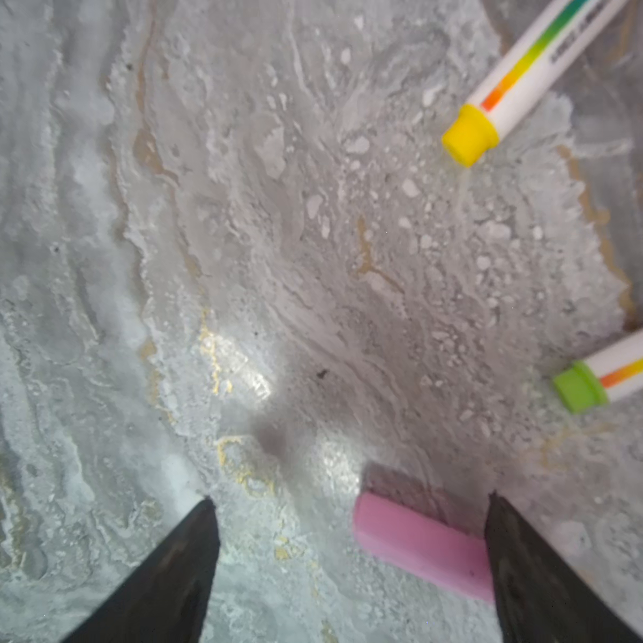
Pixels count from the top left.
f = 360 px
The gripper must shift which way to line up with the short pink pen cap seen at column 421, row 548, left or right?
That's right.

